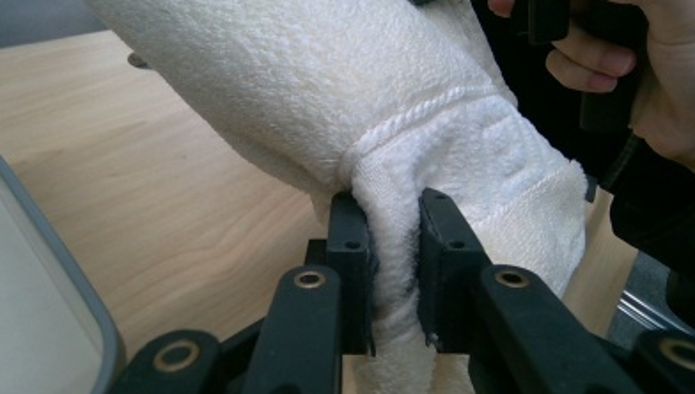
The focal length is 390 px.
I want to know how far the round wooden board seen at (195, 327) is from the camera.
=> I don't see a round wooden board.
how far away is the spot at pixel (153, 162) from the camera in this shot
=> 0.329 m
How long would a straight line from the spot at pixel (387, 311) to the spot at pixel (146, 103) be?
=> 0.377 m
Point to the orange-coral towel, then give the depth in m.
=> I can't see the orange-coral towel here.
